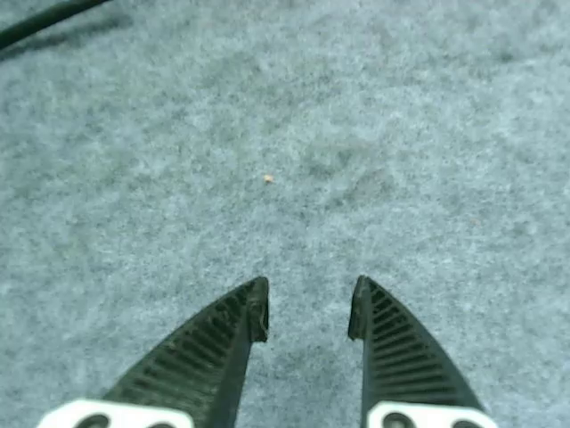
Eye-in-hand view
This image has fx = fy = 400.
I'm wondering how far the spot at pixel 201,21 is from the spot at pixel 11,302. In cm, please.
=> about 11.9 centimeters
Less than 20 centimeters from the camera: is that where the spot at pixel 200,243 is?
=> yes
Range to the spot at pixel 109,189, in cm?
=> about 14.1 centimeters
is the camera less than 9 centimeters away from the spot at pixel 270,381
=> no
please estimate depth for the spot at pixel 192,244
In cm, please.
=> about 13.9 centimeters
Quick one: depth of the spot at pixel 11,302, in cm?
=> about 13.7 centimeters
